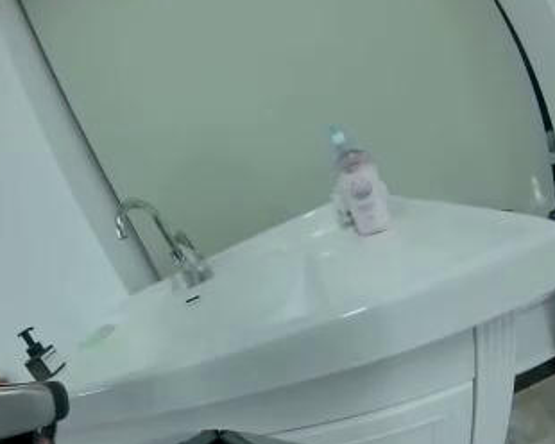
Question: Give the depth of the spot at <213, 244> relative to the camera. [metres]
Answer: 0.90

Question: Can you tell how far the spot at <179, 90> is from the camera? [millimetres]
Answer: 841

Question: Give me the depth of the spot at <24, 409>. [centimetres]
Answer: 8

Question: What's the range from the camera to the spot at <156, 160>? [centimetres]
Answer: 87

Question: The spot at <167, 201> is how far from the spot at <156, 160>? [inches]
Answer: 6

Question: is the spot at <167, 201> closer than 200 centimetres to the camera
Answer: Yes

